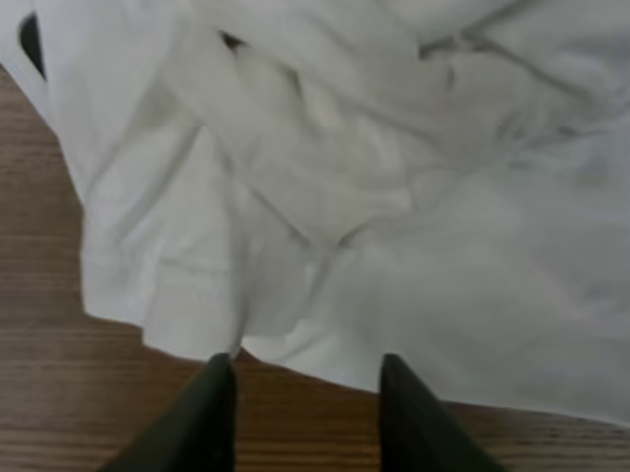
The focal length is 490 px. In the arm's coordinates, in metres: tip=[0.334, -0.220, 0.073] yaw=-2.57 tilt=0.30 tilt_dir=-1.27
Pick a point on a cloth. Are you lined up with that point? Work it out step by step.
Cloth: pixel (424, 143)
Going straight down, the gripper lands at: (289, 261)
Offset right in the picture ≈ 0.044 m
Offset up in the picture ≈ 0.043 m
Picture right, in the arm's axes = (cos(yaw), sin(yaw)) = (cos(-2.57), sin(-2.57)) = (-0.841, -0.541)
Picture up, in the arm's axes = (-sin(yaw), cos(yaw)) = (0.541, -0.841)
Move = offset right × picture right + offset up × picture up = 0.044 × (-0.841, -0.541) + 0.043 × (0.541, -0.841) = (-0.014, -0.060) m
Goal = tip + move = (0.334, -0.220) + (-0.014, -0.060) = (0.320, -0.280) m
Length of the move = √((-0.014)² + (-0.060)²) = 0.062 m
Lined up (within 0.02 m)? 0.062 ≥ 0.02, so no
